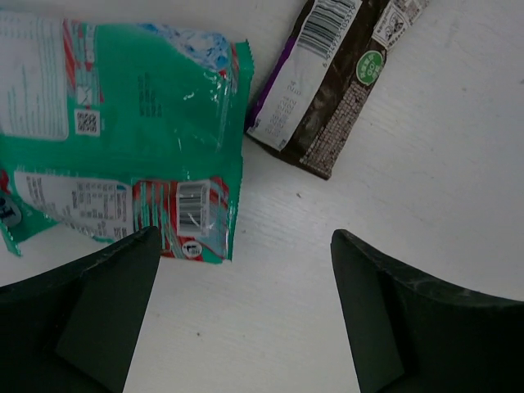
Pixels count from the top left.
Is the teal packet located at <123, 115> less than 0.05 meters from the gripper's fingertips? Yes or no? No
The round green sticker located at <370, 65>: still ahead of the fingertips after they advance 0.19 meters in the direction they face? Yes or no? No
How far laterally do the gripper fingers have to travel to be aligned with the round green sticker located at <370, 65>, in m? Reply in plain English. Around 0.064 meters to the right.
